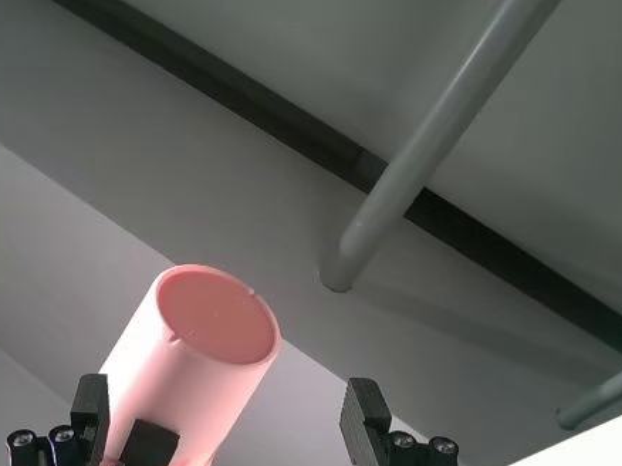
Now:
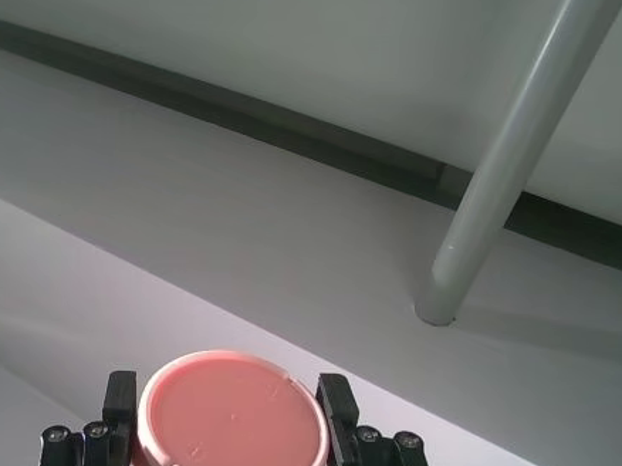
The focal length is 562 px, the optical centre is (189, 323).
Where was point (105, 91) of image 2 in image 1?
[54, 7]
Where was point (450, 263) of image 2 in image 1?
[356, 238]
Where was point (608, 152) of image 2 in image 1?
[494, 167]
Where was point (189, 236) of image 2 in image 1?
[126, 173]
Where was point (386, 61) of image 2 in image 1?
[332, 43]
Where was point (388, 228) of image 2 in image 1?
[306, 198]
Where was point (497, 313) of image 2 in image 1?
[385, 288]
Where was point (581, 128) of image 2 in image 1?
[478, 141]
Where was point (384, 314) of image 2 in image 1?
[292, 275]
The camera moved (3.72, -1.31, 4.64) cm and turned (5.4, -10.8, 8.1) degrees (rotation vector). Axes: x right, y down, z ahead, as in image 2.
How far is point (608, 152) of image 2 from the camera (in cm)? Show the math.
Match in image 1: (494, 167)
Lens distortion: small
With the camera's turn undone = (494, 167) rotated by (-5.4, 10.8, -8.1) degrees = (612, 154)
Parallax in x = 612 - 608 = 4 px, too small to triangulate
Depth ≈ 65.0 cm
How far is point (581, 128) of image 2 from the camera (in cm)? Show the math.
Match in image 1: (478, 141)
Lens distortion: small
With the camera's turn undone = (478, 141) rotated by (-5.4, 10.8, -8.1) degrees = (587, 130)
Parallax in x = 587 - 581 = 6 px, too small to triangulate
Depth ≈ 64.9 cm
